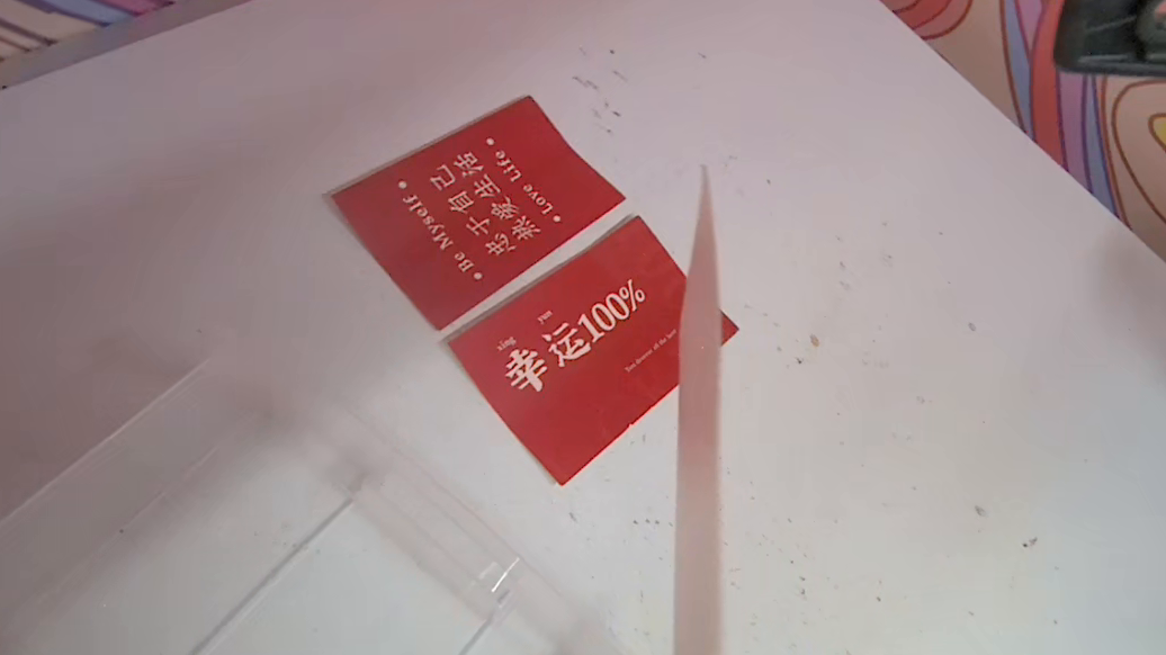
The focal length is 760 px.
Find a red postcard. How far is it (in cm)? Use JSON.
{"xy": [462, 213], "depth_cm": 44.3}
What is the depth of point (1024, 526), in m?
0.460
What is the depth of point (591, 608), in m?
0.361
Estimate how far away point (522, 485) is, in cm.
37.8
